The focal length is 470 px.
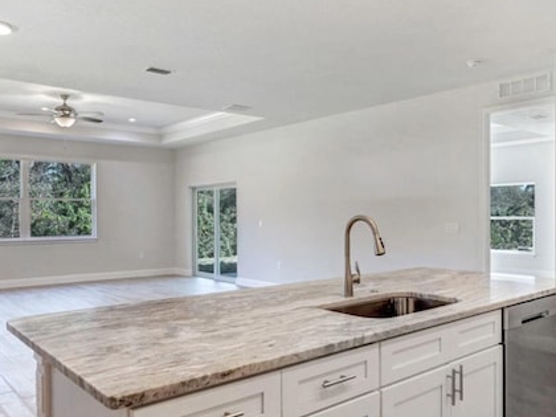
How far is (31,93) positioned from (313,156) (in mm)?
3984

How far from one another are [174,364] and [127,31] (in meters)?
3.07

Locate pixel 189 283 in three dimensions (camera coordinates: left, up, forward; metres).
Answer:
(1.62, -1.39, 8.50)

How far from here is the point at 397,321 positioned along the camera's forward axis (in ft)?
5.78

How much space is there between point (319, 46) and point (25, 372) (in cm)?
359

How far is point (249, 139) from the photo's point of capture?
818 centimetres

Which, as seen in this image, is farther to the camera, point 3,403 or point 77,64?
point 77,64

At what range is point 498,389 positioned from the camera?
2163 mm

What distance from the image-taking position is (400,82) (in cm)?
508

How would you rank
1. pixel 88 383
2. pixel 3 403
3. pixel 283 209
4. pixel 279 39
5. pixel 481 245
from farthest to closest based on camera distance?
1. pixel 283 209
2. pixel 481 245
3. pixel 279 39
4. pixel 3 403
5. pixel 88 383

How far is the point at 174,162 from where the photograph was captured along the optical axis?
10028 millimetres

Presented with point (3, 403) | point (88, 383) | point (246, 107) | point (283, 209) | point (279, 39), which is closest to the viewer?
point (88, 383)

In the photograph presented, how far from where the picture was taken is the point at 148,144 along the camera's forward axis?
364 inches

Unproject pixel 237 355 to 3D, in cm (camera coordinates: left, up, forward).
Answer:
(11, -41, 130)

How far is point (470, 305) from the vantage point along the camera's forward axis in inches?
81.7

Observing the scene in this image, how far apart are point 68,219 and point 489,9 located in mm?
7817

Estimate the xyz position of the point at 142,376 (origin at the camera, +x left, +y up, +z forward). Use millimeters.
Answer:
(331, -410, 1118)

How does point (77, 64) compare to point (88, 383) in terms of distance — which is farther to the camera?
point (77, 64)

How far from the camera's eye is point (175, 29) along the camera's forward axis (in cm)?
357

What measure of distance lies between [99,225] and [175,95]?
447cm

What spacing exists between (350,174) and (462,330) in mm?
4680

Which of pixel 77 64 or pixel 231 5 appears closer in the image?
pixel 231 5

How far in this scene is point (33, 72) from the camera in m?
4.52
